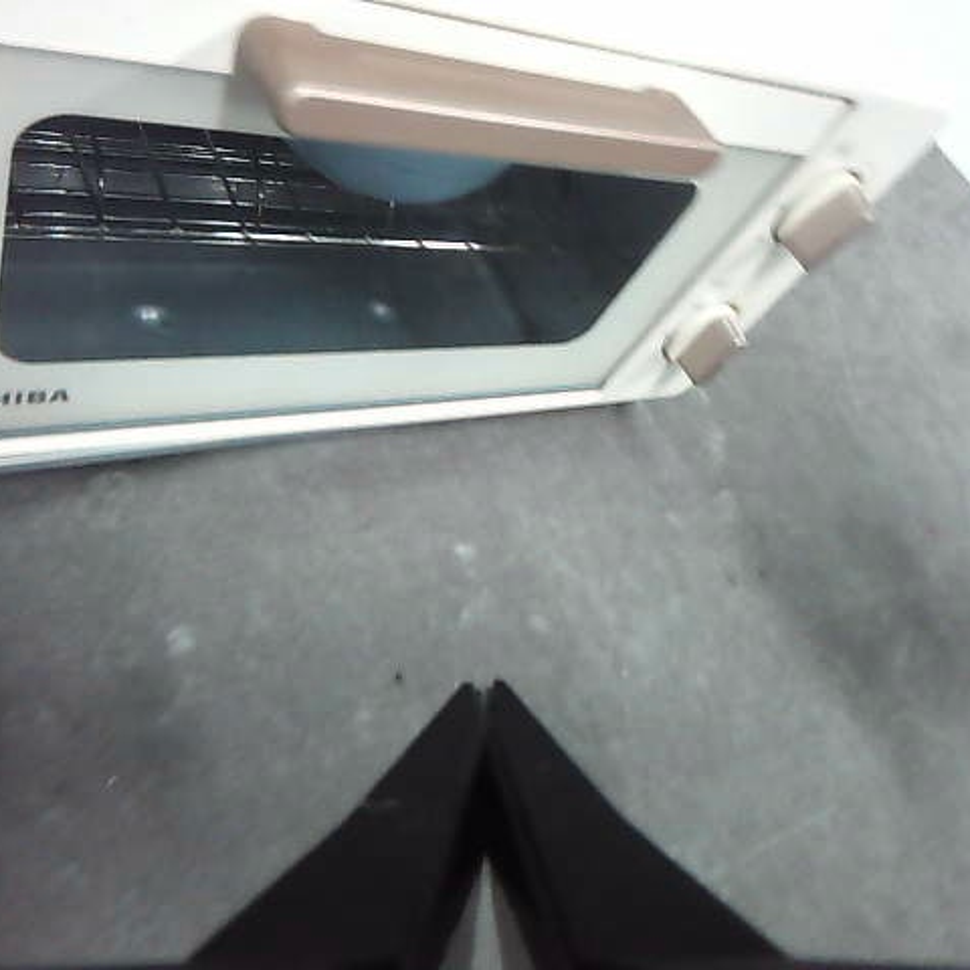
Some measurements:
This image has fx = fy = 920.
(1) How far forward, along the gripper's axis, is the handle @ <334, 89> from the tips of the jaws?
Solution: The handle @ <334, 89> is 10.5 centimetres ahead.
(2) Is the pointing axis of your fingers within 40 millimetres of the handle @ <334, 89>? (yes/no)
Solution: No.
